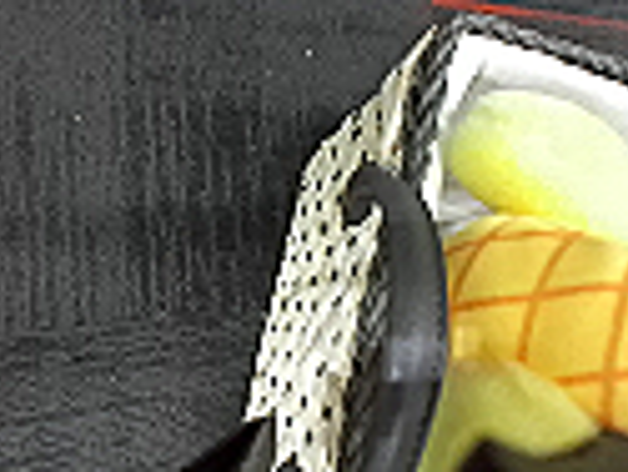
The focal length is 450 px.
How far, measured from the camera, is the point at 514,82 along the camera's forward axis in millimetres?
198

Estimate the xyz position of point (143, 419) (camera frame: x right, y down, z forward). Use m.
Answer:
(-0.105, 0.113, 0.277)

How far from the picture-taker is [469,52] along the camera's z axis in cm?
18.5

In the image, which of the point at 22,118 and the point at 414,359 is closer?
the point at 414,359

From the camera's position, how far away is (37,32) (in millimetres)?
294

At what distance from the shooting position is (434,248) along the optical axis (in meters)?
0.124

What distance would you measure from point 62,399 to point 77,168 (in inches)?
5.52

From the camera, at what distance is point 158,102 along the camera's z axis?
31.1 centimetres

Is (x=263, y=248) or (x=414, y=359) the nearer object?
(x=414, y=359)

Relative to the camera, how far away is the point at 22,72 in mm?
288

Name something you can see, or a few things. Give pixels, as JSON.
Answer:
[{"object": "basket", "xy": [329, 263]}, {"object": "yellow-and-orange plush", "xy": [575, 333]}]

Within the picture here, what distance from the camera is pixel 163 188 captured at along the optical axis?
303 mm

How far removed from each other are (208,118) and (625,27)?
45.3 cm

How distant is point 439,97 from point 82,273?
0.230 metres

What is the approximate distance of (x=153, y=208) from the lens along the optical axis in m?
0.299

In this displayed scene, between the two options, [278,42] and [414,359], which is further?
[278,42]

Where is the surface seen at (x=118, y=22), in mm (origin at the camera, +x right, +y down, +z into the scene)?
(-131, -144, 311)

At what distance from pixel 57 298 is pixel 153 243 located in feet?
0.207
